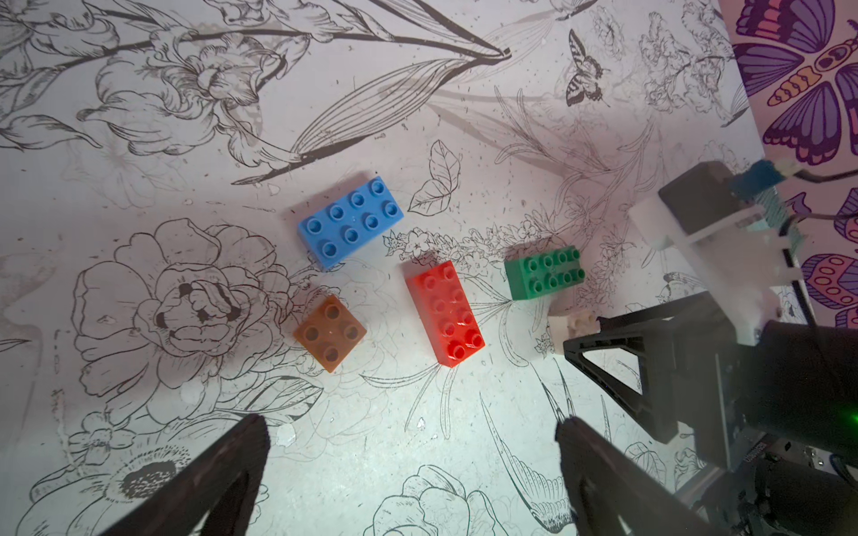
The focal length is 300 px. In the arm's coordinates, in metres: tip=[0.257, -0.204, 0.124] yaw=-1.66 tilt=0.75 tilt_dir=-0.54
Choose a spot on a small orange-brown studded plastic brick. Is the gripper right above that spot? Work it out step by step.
Small orange-brown studded plastic brick: pixel (332, 332)
Going straight down, the gripper lands at: (351, 378)
Error right in the image ≈ -0.017 m
Error up in the image ≈ 0.029 m
Image right, in the arm's axes = (cos(yaw), sin(yaw)) = (cos(-1.66), sin(-1.66)) = (-0.089, -0.996)
Image up, in the arm's axes = (-sin(yaw), cos(yaw)) = (0.996, -0.089)
Move = error right · image right + error up · image up = -0.017 · (-0.089, -0.996) + 0.029 · (0.996, -0.089) = (0.030, 0.014) m
New position = tip + move = (0.257, -0.204) + (0.030, 0.014) = (0.287, -0.190) m
Length of the move = √(0.030² + 0.014²) = 0.033 m
Lined up (within 0.02 m)? 0.033 ≥ 0.02, so no
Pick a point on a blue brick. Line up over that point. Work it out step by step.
Blue brick: pixel (353, 220)
Going straight down, the gripper lands at: (351, 378)
Error right in the image ≈ -0.006 m
Error up in the image ≈ 0.095 m
Image right, in the arm's axes = (cos(yaw), sin(yaw)) = (cos(-1.66), sin(-1.66)) = (-0.089, -0.996)
Image up, in the arm's axes = (-sin(yaw), cos(yaw)) = (0.996, -0.089)
Move = error right · image right + error up · image up = -0.006 · (-0.089, -0.996) + 0.095 · (0.996, -0.089) = (0.095, -0.002) m
New position = tip + move = (0.257, -0.204) + (0.095, -0.002) = (0.352, -0.206) m
Length of the move = √(0.095² + (-0.002)²) = 0.095 m
Lined up before moving (within 0.02 m)? 0.095 ≥ 0.02, so no
